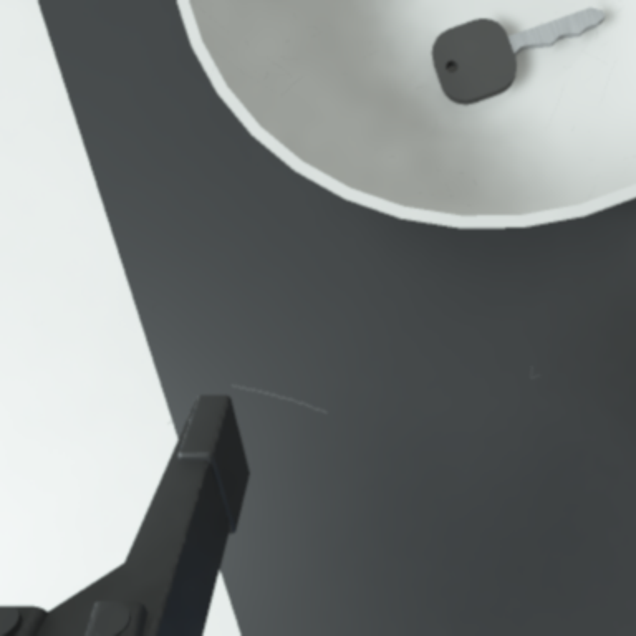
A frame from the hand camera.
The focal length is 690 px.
Query: How far is the fingertip position from the point at (x=62, y=532)? (in mm)
Result: approximately 151 mm
Query: How far is the fingertip position from the key at (x=496, y=53)? (in mm)
Result: approximately 129 mm
Query: How far is the fingertip position from the point at (x=424, y=557)? (in mm)
Result: approximately 85 mm
Query: How far is the fingertip position from the point at (x=534, y=212)? (in mm)
Result: approximately 62 mm
